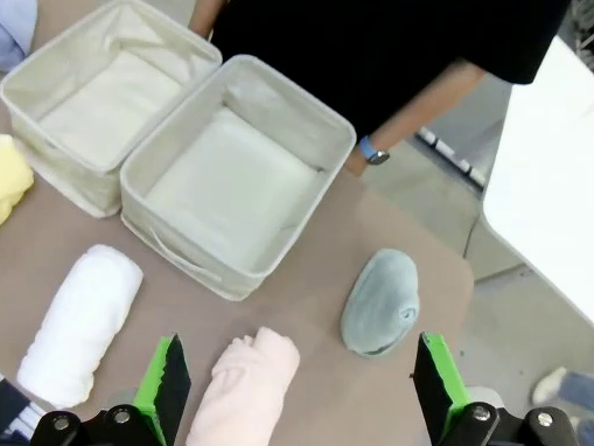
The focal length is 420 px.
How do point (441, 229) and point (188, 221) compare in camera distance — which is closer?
point (188, 221)

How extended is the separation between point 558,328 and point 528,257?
1.656m

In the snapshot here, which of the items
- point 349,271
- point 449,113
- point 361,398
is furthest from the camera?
point 449,113

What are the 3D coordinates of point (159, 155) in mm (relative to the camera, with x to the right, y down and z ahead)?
(-190, -92, 560)

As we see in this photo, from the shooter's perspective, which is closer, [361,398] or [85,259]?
[85,259]

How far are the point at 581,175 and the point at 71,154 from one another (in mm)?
1286

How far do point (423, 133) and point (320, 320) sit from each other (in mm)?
1745

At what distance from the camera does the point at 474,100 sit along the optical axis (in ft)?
8.020

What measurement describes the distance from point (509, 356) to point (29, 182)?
2.112 m

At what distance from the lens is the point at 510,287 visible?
2.030m

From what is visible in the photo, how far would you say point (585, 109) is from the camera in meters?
1.250

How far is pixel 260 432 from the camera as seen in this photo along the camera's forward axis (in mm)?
475

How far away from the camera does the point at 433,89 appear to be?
2.123 ft

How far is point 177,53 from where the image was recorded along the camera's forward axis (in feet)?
2.146

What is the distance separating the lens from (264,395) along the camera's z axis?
19.18 inches

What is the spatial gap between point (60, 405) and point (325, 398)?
366mm

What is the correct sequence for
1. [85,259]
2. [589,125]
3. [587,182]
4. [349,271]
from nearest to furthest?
1. [85,259]
2. [349,271]
3. [587,182]
4. [589,125]

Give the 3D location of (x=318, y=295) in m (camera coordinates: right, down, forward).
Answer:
(0.032, 0.111, 0.642)

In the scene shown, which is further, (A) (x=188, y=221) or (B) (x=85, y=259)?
(A) (x=188, y=221)

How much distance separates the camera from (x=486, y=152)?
2136 millimetres

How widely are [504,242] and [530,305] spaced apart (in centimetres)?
150.9

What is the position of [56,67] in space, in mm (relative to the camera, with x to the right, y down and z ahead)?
(-361, -232, 536)

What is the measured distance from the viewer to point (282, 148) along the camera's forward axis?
2.306 ft
